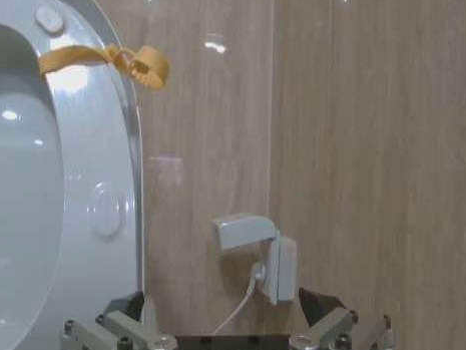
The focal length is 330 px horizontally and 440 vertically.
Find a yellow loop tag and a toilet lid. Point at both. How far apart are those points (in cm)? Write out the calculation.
Yellow loop tag: at (145, 65), depth ≈ 41.1 cm
Toilet lid: at (14, 239), depth ≈ 39.2 cm
Offset across the image ≈ 22.7 cm
Depth offset = 41.1 - 39.2 = 1.9 cm
Total distance = √(offset across the image² + depth offset²) = √(22.7² + 1.9²) = 22.8 cm
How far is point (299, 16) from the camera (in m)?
0.677
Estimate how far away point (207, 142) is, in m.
0.688
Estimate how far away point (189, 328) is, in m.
0.669
